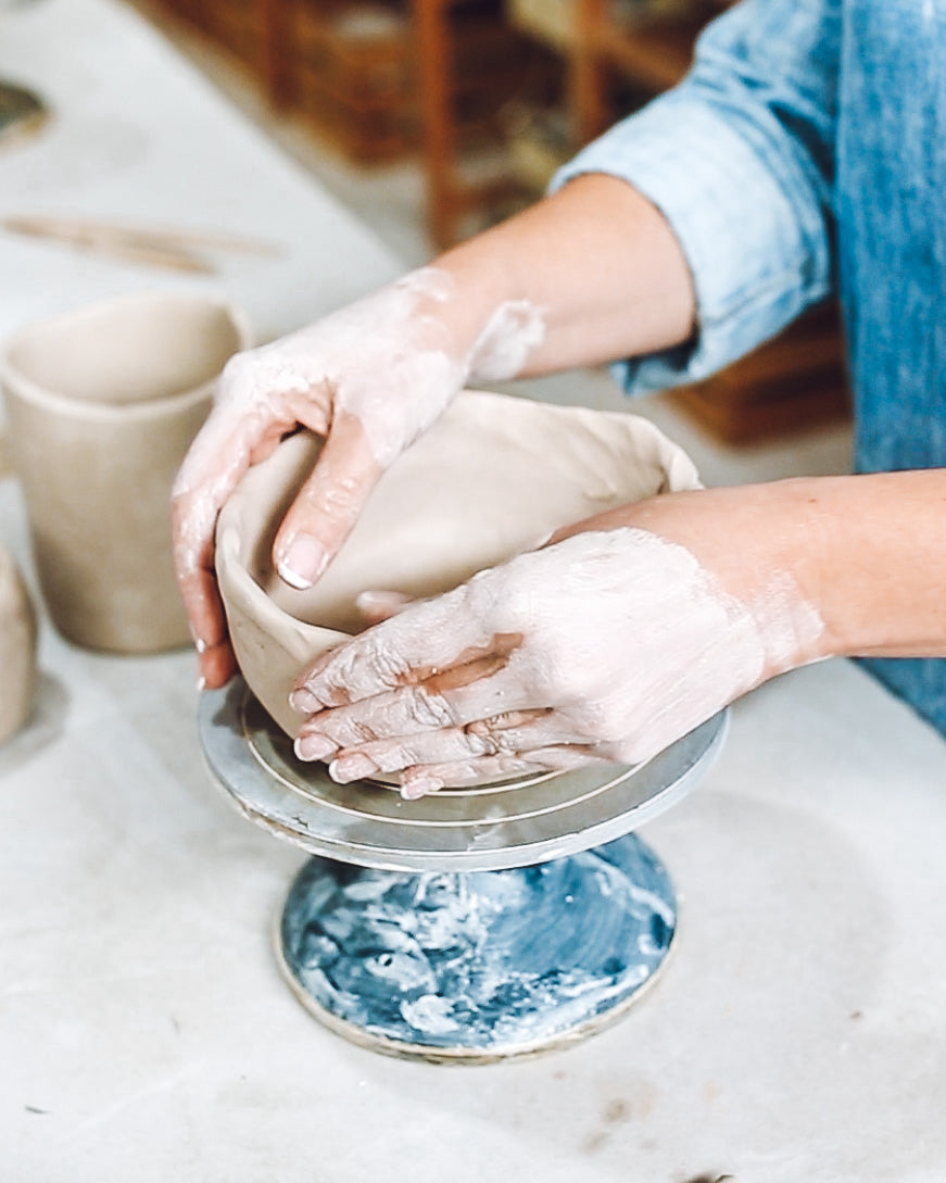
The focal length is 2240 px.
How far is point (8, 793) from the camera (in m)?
0.920
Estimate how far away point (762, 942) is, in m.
0.838
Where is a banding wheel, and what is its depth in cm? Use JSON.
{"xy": [463, 892], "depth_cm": 82.2}
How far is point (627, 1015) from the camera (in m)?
0.813
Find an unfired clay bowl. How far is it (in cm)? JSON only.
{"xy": [426, 519], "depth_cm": 86.1}
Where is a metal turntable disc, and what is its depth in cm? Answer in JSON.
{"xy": [441, 813], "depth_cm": 77.0}
